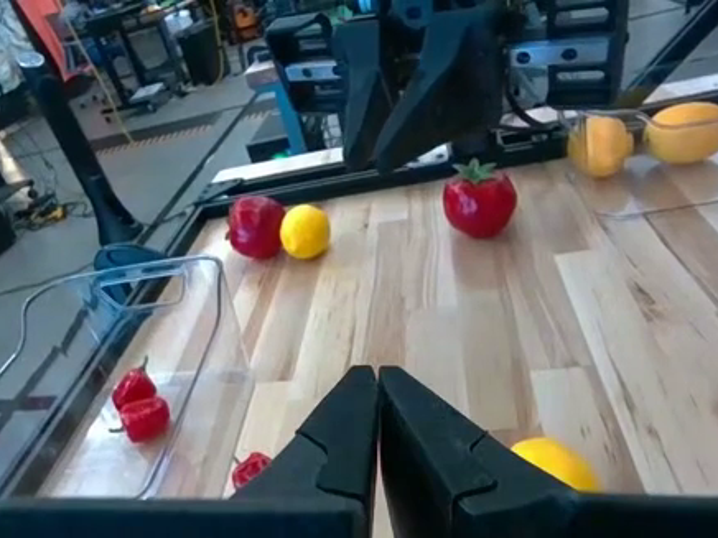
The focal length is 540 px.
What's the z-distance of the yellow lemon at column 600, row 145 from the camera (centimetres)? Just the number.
51.4

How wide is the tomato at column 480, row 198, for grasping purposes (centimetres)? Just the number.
6.8

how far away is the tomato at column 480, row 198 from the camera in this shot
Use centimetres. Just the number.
49.3

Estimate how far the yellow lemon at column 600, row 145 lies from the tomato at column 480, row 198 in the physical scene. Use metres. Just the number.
0.137

